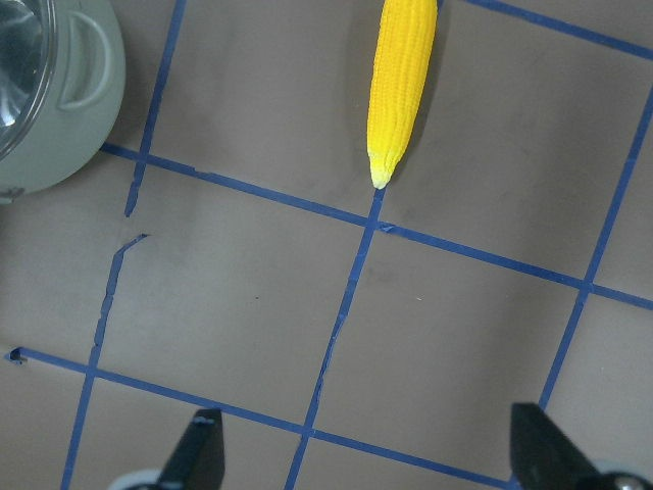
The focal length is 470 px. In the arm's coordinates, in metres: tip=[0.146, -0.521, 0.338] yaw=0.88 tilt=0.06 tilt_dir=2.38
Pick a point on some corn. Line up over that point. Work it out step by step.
Corn: pixel (406, 33)
Going straight down, the gripper lands at: (341, 286)
Error right in the picture ~ 0.063 m
Error up in the picture ~ 0.235 m
Picture right, in the arm's axes = (cos(yaw), sin(yaw)) = (cos(0.88), sin(0.88)) = (0.637, 0.771)
Picture up, in the arm's axes = (-sin(yaw), cos(yaw)) = (-0.771, 0.637)
Move = error right * picture right + error up * picture up = 0.063 * (0.637, 0.771) + 0.235 * (-0.771, 0.637) = (-0.141, 0.198) m
Goal = tip + move = (0.146, -0.521) + (-0.141, 0.198) = (0.005, -0.323) m
Length of the move = sqrt((-0.141)**2 + 0.198**2) = 0.243 m
Lined up before moving (within 0.02 m)? 0.243 >= 0.02, so no
